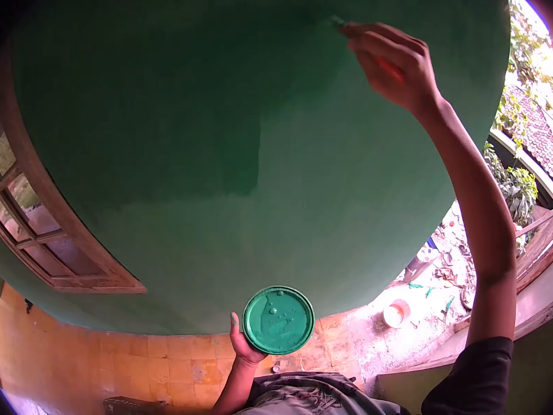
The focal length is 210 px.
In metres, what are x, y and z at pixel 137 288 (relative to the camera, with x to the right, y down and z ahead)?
(-0.575, 0.324, 0.689)

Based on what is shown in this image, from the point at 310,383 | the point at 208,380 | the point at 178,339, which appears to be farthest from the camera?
the point at 178,339

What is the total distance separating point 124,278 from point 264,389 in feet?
2.069

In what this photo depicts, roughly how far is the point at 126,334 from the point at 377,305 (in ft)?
6.871

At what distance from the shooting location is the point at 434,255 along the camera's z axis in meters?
1.360

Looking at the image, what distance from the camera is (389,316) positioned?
1253 millimetres

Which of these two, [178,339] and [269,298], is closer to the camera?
[269,298]

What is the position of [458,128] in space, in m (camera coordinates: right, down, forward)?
(0.213, -0.097, 0.167)

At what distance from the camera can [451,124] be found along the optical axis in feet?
0.553

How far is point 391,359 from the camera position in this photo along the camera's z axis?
1.110 metres

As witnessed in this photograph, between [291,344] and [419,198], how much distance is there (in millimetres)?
563

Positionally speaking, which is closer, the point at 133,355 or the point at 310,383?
the point at 310,383

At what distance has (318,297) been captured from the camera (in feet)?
3.271

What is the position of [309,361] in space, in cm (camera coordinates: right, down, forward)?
(23.2, 106.1, 117.4)

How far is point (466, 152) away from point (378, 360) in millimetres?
1611

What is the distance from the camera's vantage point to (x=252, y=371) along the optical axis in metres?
0.399

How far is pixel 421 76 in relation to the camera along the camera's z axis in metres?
0.162

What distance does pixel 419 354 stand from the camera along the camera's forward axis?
3.503 feet

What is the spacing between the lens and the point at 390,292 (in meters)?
1.507

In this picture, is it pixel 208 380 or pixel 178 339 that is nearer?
pixel 208 380

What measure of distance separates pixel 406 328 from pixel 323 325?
0.701 meters

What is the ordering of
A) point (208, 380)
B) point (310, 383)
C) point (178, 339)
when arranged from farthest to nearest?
1. point (178, 339)
2. point (208, 380)
3. point (310, 383)

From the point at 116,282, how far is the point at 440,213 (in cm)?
131.0
